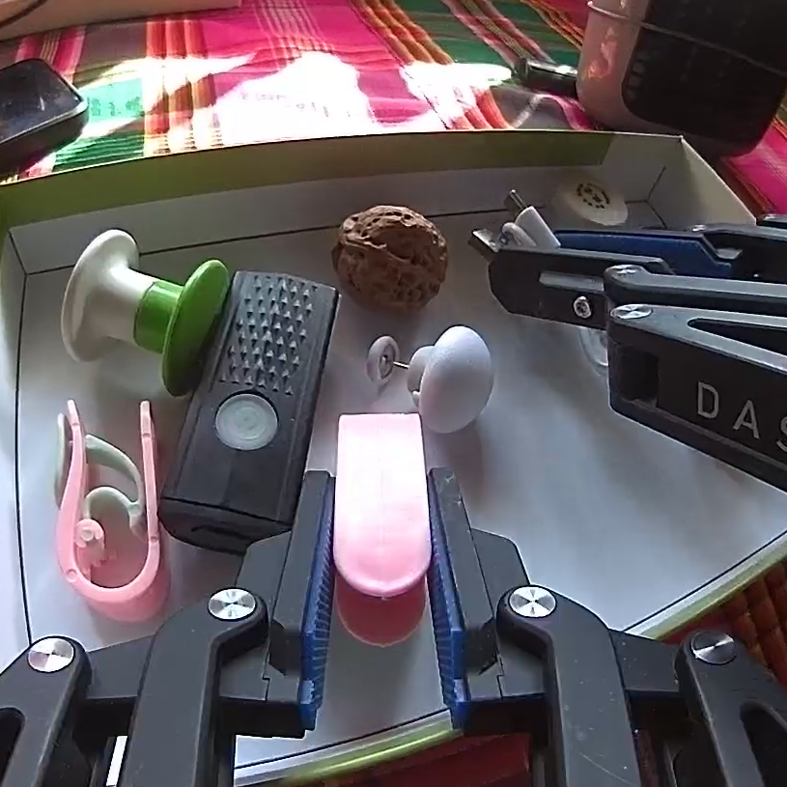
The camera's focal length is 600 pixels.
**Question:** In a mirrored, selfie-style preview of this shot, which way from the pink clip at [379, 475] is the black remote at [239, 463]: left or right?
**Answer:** right

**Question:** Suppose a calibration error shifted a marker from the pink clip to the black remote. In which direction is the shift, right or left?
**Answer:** left

